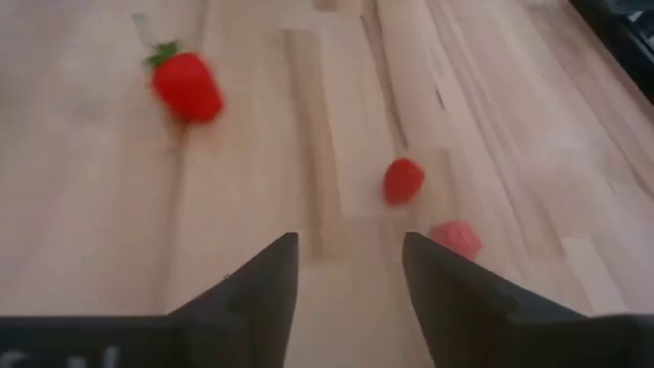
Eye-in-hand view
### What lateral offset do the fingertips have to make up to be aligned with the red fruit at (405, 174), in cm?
Should be 3.6 cm to the right.

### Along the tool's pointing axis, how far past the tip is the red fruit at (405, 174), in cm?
Roughly 8.6 cm.

